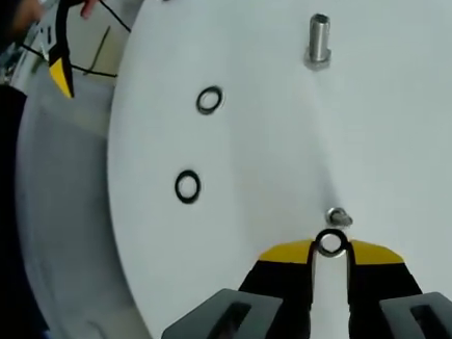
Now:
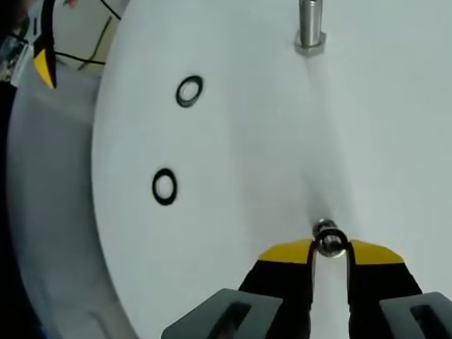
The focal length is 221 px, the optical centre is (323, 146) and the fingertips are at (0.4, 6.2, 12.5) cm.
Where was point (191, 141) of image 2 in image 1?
[213, 145]
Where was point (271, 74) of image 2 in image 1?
[284, 86]
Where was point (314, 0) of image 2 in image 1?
[323, 22]
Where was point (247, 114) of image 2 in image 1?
[264, 121]
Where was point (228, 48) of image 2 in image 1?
[242, 62]
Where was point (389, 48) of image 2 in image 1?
[386, 61]
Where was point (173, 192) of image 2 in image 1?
[196, 191]
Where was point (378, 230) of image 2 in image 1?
[378, 230]
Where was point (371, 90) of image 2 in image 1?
[371, 99]
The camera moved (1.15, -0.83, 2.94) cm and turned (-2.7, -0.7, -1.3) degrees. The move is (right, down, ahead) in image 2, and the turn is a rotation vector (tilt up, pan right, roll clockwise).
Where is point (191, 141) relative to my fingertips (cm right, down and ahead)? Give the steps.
In image 1: (213, 145)
Lens distortion: too large to triangulate
Depth by eye ≈ 17.6 cm
Right of the camera ≈ -12.0 cm
Down from the camera ≈ -0.4 cm
Offset = (right, down, depth) − fingertips = (-12.0, -0.4, 17.6) − (0.4, 6.2, 12.5) = (-12.4, -6.6, 5.1) cm
Between the fingers? no
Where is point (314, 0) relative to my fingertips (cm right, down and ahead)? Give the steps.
In image 1: (323, 22)
Lens distortion: too large to triangulate
Depth by eye ≈ 14.0 cm
Right of the camera ≈ -0.7 cm
Down from the camera ≈ -10.9 cm
Offset = (right, down, depth) − fingertips = (-0.7, -10.9, 14.0) − (0.4, 6.2, 12.5) = (-1.1, -17.1, 1.5) cm
Between the fingers? no
